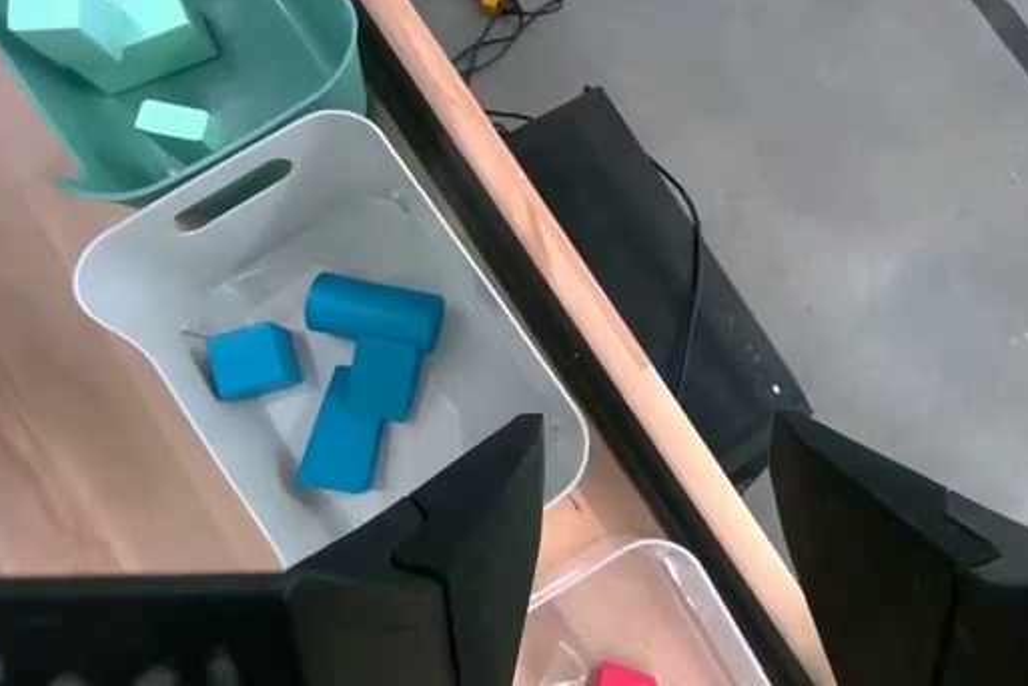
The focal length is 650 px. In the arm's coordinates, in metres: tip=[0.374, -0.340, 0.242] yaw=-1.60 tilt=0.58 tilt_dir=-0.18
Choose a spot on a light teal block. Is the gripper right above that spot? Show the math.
Light teal block: pixel (67, 21)
Going straight down, the gripper lands at: (594, 455)
Offset right in the image ≈ -0.238 m
Offset up in the image ≈ 0.189 m
Image right, in the arm's axes = (cos(yaw), sin(yaw)) = (cos(-1.60), sin(-1.60)) = (-0.029, -1.000)
Image up, in the arm's axes = (-sin(yaw), cos(yaw)) = (1.000, -0.029)
Move = offset right * image right + offset up * image up = -0.238 * (-0.029, -1.000) + 0.189 * (1.000, -0.029) = (0.196, 0.233) m
Goal = tip + move = (0.374, -0.340) + (0.196, 0.233) = (0.570, -0.107) m
Length of the move = sqrt(0.196^2 + 0.233^2) = 0.304 m
Lined up (within 0.02 m)? 0.304 >= 0.02, so no
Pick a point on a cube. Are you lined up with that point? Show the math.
Cube: pixel (383, 366)
Going straight down, the gripper lands at: (594, 455)
Offset right in the image ≈ -0.099 m
Offset up in the image ≈ 0.043 m
Image right, in the arm's axes = (cos(yaw), sin(yaw)) = (cos(-1.60), sin(-1.60)) = (-0.029, -1.000)
Image up, in the arm's axes = (-sin(yaw), cos(yaw)) = (1.000, -0.029)
Move = offset right * image right + offset up * image up = -0.099 * (-0.029, -1.000) + 0.043 * (1.000, -0.029) = (0.046, 0.098) m
Goal = tip + move = (0.374, -0.340) + (0.046, 0.098) = (0.420, -0.242) m
Length of the move = sqrt(0.046^2 + 0.098^2) = 0.108 m
Lined up (within 0.02 m)? 0.108 >= 0.02, so no
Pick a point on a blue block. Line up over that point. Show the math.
Blue block: pixel (255, 368)
Going straight down, the gripper lands at: (594, 455)
Offset right in the image ≈ -0.156 m
Offset up in the image ≈ 0.040 m
Image right, in the arm's axes = (cos(yaw), sin(yaw)) = (cos(-1.60), sin(-1.60)) = (-0.029, -1.000)
Image up, in the arm's axes = (-sin(yaw), cos(yaw)) = (1.000, -0.029)
Move = offset right * image right + offset up * image up = -0.156 * (-0.029, -1.000) + 0.040 * (1.000, -0.029) = (0.045, 0.155) m
Goal = tip + move = (0.374, -0.340) + (0.045, 0.155) = (0.419, -0.185) m
Length of the move = sqrt(0.045^2 + 0.155^2) = 0.161 m
Lined up already (within 0.02 m)? 0.161 >= 0.02, so no
